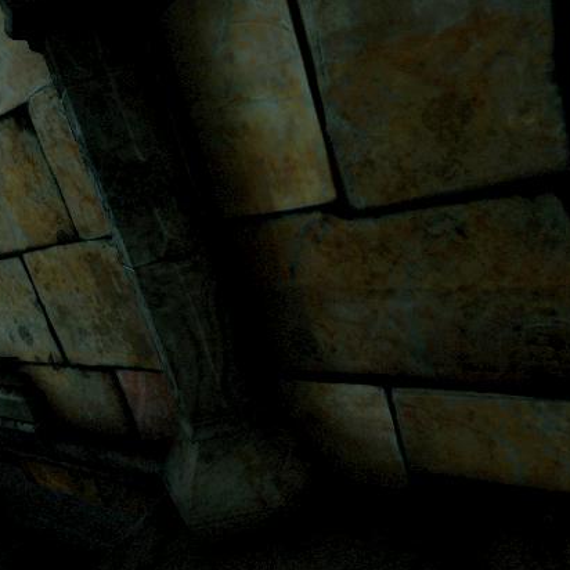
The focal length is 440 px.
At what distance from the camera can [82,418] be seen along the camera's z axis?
5.16 ft

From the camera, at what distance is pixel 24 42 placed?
981mm

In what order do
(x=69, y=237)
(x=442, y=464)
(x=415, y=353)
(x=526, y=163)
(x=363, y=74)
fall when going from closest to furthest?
(x=526, y=163) → (x=363, y=74) → (x=415, y=353) → (x=442, y=464) → (x=69, y=237)

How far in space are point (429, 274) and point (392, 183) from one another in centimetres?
17

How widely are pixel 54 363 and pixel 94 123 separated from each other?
1.01 m

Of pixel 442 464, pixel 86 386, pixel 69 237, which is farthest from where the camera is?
pixel 86 386

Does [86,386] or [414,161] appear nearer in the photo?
[414,161]

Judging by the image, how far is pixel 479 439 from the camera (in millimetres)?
835

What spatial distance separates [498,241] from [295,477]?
0.64 metres

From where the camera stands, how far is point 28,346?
5.12 feet

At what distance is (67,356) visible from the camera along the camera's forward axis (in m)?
1.46

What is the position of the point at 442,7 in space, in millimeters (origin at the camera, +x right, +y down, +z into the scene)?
(217, -383, 567)

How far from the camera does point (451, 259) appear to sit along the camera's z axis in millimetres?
714

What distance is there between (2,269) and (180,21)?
1.06 m

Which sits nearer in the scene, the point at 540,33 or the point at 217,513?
the point at 540,33

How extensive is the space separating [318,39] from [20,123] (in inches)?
33.3

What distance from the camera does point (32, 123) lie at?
1.08 metres

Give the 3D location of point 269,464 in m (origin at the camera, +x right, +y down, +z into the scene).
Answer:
(-0.03, 0.37, 0.96)

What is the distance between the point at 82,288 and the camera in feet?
4.15

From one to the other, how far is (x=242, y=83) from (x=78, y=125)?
304 millimetres

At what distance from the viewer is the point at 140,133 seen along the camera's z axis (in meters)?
0.77

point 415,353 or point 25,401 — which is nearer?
point 415,353

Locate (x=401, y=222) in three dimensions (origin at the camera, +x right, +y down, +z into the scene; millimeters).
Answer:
(196, -108, 728)
